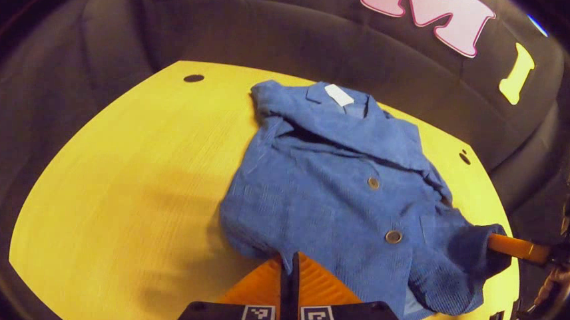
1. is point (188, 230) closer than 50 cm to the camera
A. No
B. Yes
B. Yes
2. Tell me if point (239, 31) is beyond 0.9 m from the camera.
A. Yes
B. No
B. No
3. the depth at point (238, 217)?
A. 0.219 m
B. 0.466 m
A. 0.219 m
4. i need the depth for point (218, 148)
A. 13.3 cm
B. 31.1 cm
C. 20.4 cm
B. 31.1 cm
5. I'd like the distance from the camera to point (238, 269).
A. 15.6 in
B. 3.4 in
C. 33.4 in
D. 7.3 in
D. 7.3 in
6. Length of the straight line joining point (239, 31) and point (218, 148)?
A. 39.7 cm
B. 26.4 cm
A. 39.7 cm
